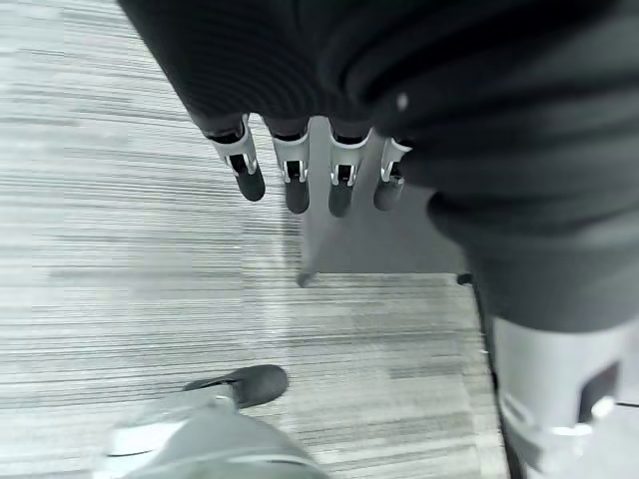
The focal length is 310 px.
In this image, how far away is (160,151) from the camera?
0.637 metres

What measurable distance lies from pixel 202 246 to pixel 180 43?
0.578 meters

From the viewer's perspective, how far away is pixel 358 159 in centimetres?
14.0

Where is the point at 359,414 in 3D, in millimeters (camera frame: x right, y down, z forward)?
(62, 289, 578)

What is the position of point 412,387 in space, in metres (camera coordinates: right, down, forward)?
(0.169, 0.254, 0.613)

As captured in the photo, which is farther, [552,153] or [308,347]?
[308,347]

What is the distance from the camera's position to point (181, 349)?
1.811 ft

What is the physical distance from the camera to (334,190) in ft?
0.545

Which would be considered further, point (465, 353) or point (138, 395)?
point (465, 353)

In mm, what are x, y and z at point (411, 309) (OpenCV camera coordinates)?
(179, 108, 654)

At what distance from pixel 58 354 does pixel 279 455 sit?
21.06 inches

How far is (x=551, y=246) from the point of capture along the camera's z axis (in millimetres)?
65

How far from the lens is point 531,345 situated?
0.093m

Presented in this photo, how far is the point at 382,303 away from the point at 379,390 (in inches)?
6.55

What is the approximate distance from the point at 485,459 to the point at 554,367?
2.221 feet

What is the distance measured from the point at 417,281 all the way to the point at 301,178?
556 mm

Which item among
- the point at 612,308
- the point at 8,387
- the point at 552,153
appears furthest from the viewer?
the point at 8,387

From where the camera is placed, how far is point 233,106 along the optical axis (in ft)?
0.275

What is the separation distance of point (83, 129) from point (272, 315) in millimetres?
533

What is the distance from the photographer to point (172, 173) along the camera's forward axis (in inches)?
24.80

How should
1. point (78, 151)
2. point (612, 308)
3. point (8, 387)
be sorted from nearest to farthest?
point (612, 308) < point (8, 387) < point (78, 151)

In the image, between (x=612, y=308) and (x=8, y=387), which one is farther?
(x=8, y=387)

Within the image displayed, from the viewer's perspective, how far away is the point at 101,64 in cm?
66.7
